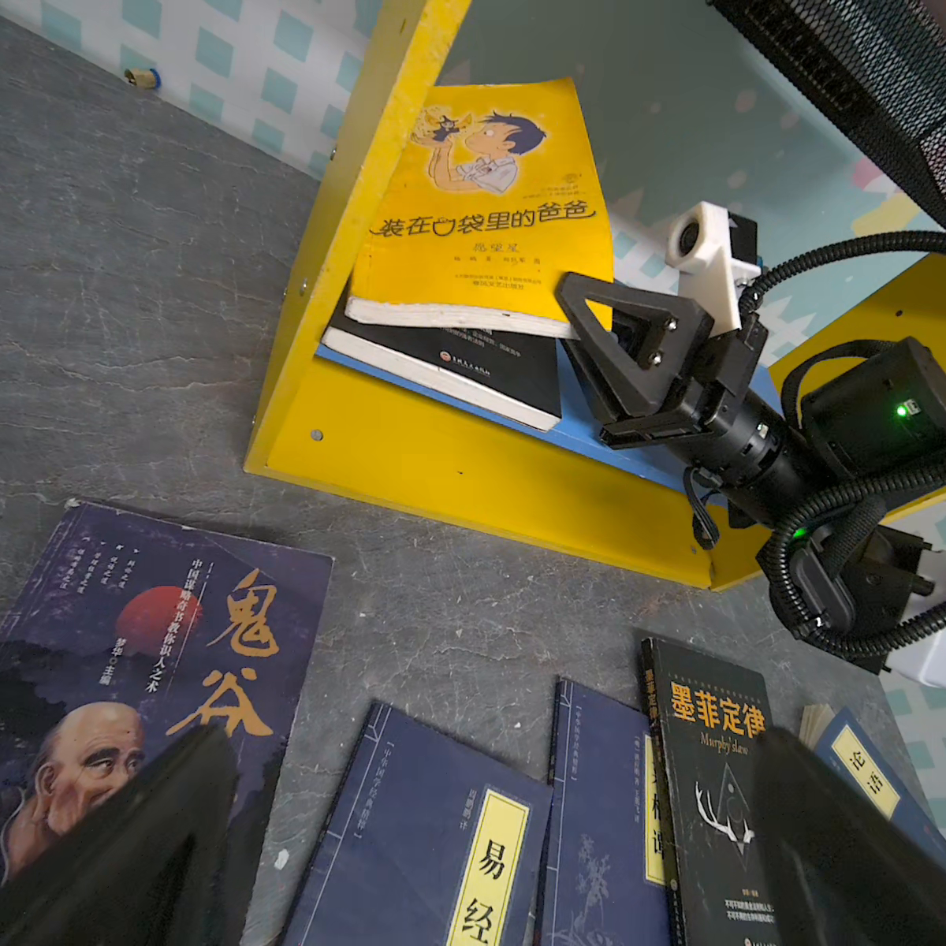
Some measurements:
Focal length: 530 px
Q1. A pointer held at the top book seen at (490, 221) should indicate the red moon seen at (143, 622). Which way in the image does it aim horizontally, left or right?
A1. left

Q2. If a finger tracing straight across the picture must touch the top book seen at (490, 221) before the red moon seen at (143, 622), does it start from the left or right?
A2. right

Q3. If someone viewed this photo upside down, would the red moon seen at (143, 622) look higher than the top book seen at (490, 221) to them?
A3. yes

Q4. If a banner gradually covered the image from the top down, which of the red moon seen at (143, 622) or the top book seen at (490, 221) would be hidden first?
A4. the top book

